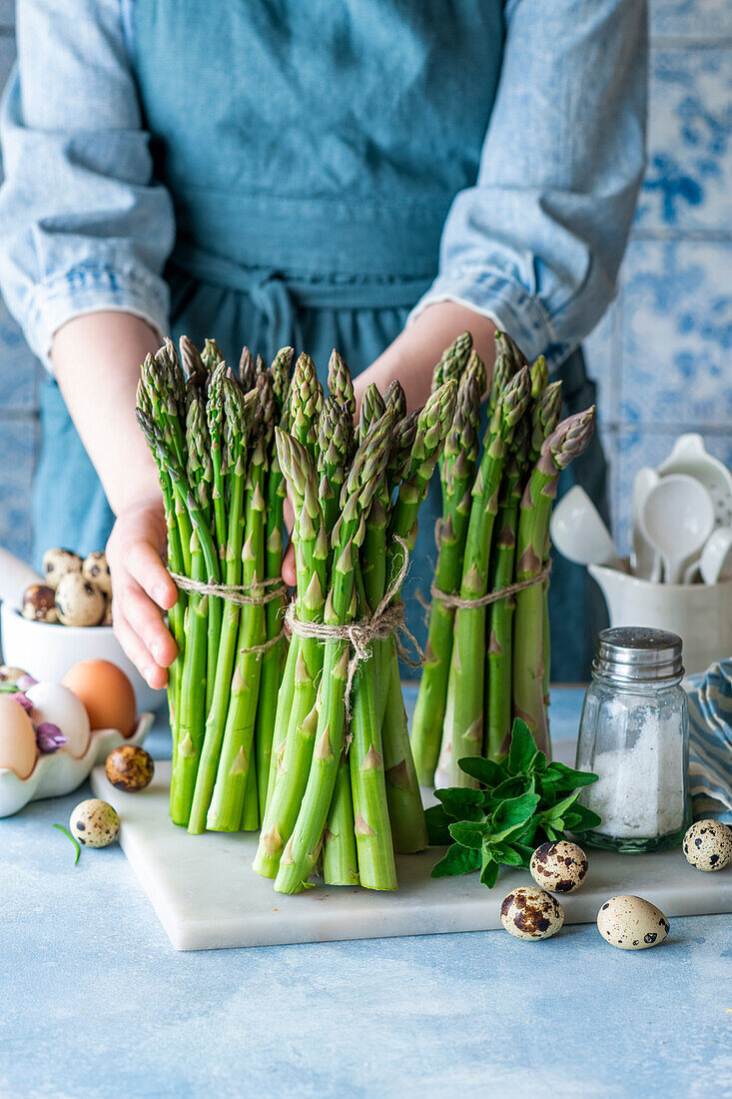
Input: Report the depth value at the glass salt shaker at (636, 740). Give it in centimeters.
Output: About 82.4cm.
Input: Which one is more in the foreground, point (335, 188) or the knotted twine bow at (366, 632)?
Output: The knotted twine bow at (366, 632).
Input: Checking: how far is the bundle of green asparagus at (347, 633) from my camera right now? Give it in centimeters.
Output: About 78.0cm.
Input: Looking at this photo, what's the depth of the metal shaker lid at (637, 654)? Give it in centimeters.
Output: About 81.3cm.
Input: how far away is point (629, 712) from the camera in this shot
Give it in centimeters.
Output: About 82.7cm.
